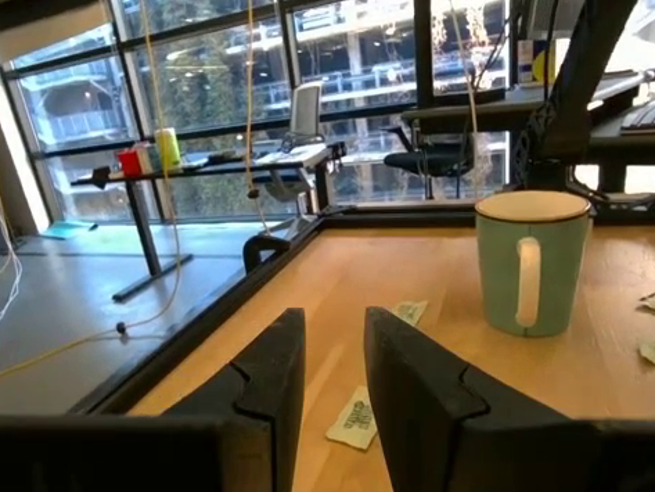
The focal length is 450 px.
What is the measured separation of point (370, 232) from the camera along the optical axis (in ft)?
2.618

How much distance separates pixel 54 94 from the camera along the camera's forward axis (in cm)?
383.2

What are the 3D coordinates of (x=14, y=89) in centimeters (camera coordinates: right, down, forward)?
(-288.0, -144.2, 390.6)

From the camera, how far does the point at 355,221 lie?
82.9 centimetres

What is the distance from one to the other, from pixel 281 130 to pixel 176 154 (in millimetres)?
1055

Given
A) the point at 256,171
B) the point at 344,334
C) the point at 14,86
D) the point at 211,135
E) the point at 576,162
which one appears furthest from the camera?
the point at 14,86

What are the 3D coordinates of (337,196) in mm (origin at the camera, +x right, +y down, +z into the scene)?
(64, -367, 3335)

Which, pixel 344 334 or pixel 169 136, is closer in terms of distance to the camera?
pixel 344 334

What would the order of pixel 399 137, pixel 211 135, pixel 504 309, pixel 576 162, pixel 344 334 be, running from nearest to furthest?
pixel 504 309, pixel 344 334, pixel 576 162, pixel 399 137, pixel 211 135

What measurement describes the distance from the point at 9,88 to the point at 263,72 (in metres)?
2.565

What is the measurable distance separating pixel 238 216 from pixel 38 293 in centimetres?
158.9

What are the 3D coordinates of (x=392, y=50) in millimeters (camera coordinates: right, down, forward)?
(411, -1253, 2916)

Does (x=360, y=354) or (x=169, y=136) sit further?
(x=169, y=136)

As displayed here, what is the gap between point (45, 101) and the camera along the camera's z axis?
3888 mm

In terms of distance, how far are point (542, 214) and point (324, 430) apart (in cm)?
26.2

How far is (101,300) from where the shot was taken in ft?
9.215

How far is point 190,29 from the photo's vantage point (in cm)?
328.1

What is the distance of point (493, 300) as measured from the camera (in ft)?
1.451

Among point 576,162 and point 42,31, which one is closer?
point 576,162

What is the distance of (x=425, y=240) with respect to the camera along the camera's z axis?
2.351 feet

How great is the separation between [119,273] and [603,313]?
3341 millimetres

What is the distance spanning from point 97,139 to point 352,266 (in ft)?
12.954

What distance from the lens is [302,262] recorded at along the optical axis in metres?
0.695
